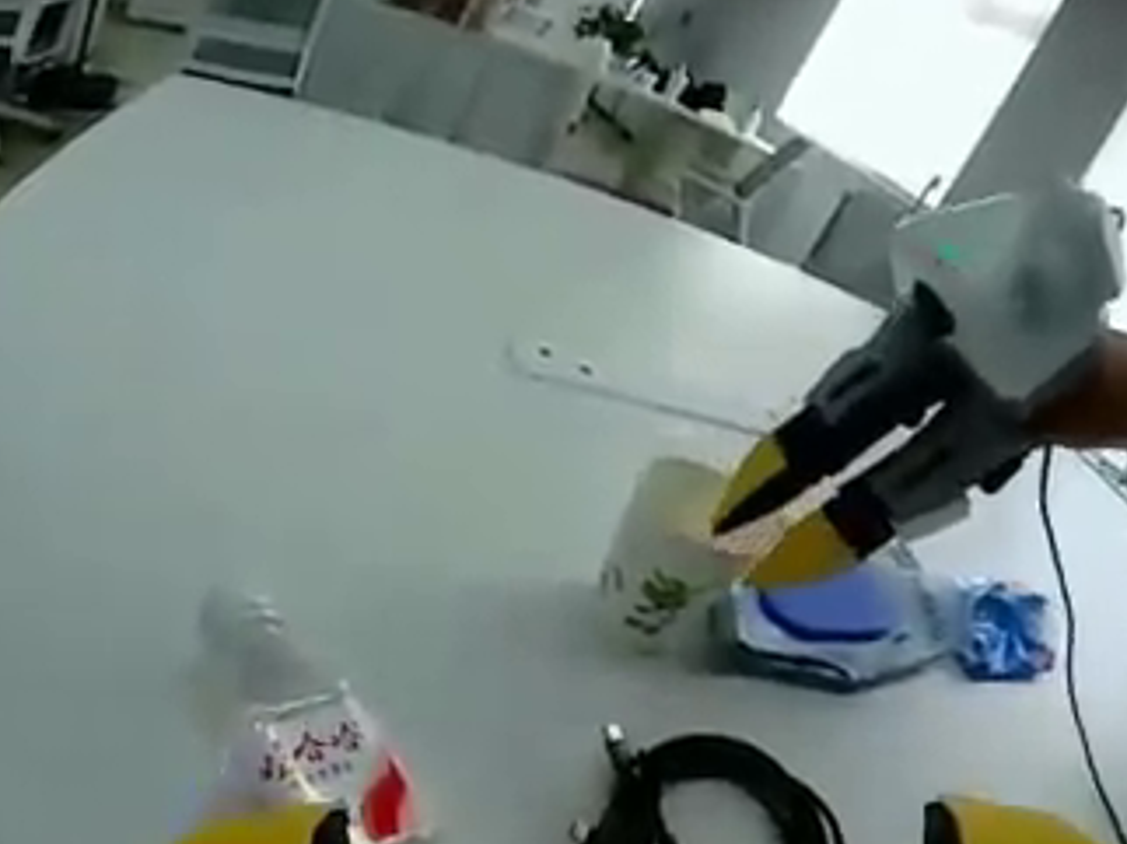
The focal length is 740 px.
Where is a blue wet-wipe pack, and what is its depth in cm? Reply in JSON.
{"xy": [1009, 639], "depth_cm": 53.3}
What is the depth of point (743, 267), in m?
1.085
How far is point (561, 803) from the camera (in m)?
0.279
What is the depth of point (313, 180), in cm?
64.4
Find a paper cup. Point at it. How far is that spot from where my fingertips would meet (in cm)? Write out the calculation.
Where the fingertips would meet: pixel (621, 775), depth ≈ 12.4 cm
Paper cup: pixel (666, 569), depth ≈ 33.2 cm
Ahead = object depth - fingertip depth = 33.2 - 12.4 = 20.8 cm
Right of the fingertips ≈ 1.6 cm
Down from the fingertips ≈ -1.5 cm
Straight-line distance = √(ahead² + right² + down²) = √(20.8² + 1.6² + (-1.5)²) = 20.9 cm
